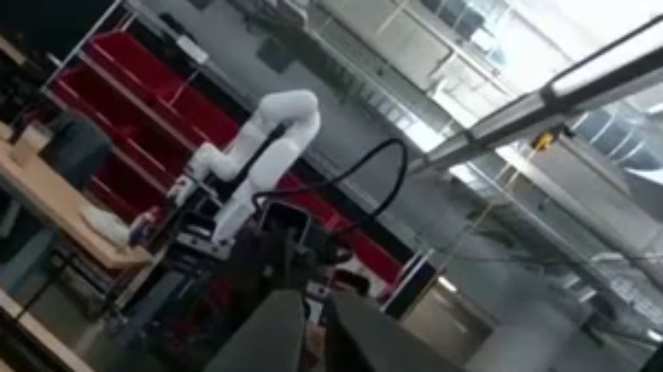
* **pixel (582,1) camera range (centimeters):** 321
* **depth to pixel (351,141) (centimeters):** 446
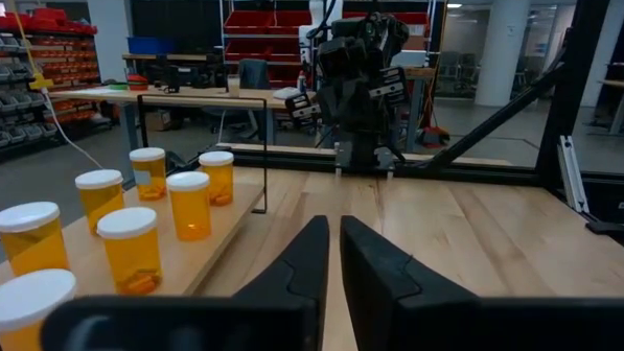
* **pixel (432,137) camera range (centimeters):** 365
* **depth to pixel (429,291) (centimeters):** 6
